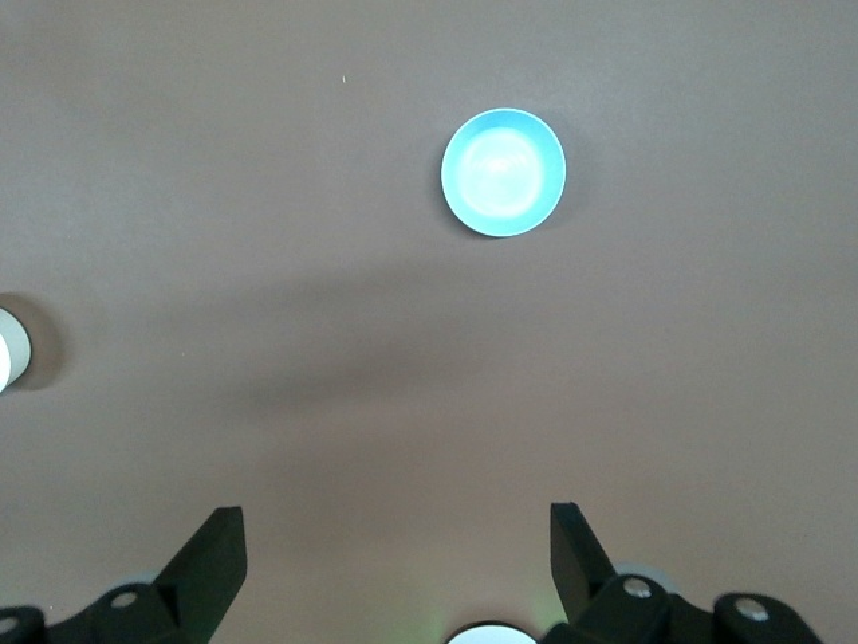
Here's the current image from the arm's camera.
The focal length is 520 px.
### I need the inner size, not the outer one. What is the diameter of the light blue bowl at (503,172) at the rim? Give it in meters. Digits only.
0.11

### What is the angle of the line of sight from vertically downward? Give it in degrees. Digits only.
15

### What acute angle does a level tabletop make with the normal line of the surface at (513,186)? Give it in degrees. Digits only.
88

